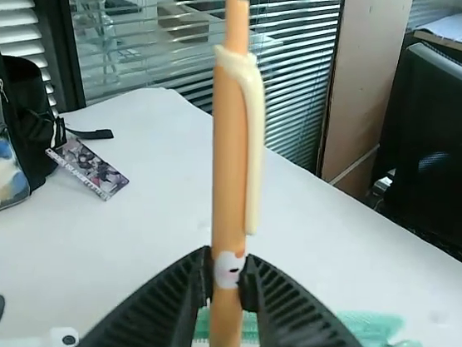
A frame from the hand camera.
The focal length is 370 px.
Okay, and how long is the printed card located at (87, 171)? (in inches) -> It's 3.7 in long.
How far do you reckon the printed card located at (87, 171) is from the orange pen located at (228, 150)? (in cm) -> Best guess: 44.0 cm.
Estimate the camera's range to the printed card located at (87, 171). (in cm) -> The camera is 50.3 cm from the printed card located at (87, 171).
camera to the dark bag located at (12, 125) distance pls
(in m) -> That's 0.423 m.
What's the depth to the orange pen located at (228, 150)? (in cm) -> Approximately 11.4 cm.
